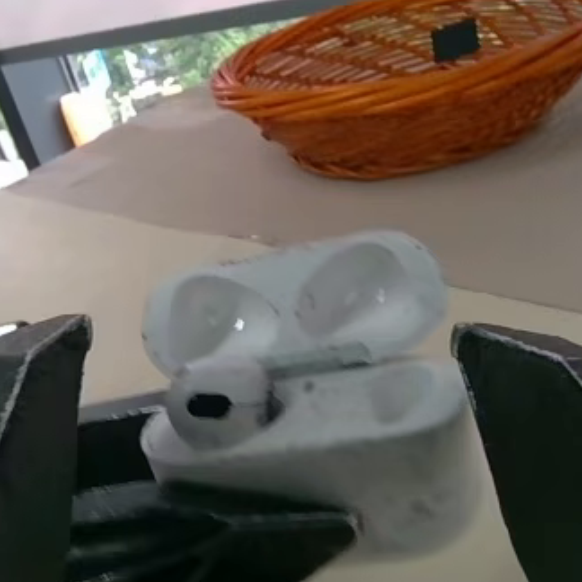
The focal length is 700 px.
<question>What's the actual width across the earbud? Report lengths in cm. Answer in JSON.</question>
<answer>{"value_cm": 1.7}</answer>
<question>Measure the straight-line distance from the earbud at <221, 397> to the lid at <358, 299>. Report lengths in cm. Answer in JSON.</question>
<answer>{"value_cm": 2.7}</answer>
<question>The earbud is how far from the camera? Report lengths in cm. Answer in JSON.</question>
<answer>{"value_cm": 10.5}</answer>
<question>how long is the lid actually, not in the image
Report lengths in cm. Answer in JSON.</question>
<answer>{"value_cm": 4.9}</answer>
